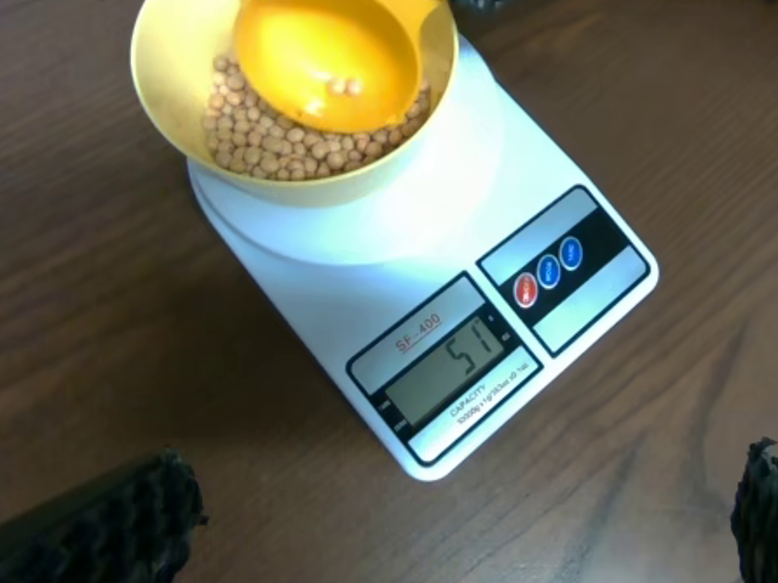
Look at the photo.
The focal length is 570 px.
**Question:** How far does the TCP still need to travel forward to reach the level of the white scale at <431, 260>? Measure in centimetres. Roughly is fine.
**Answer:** around 16 centimetres

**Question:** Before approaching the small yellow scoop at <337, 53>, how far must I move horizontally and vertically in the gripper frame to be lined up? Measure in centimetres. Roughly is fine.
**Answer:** left 5 centimetres; up 6 centimetres

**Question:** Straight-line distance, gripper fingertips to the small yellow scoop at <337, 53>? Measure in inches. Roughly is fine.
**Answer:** around 7 inches

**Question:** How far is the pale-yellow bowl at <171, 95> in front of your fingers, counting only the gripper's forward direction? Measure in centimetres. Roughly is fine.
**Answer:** around 15 centimetres

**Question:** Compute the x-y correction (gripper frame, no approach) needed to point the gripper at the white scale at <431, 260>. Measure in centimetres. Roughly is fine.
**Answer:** left 2 centimetres; down 3 centimetres

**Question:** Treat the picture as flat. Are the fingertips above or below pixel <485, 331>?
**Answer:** below

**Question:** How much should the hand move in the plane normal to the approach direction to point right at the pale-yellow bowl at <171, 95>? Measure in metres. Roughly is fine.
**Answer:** left 0.11 metres; up 0.04 metres

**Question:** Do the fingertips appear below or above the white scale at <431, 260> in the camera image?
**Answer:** below

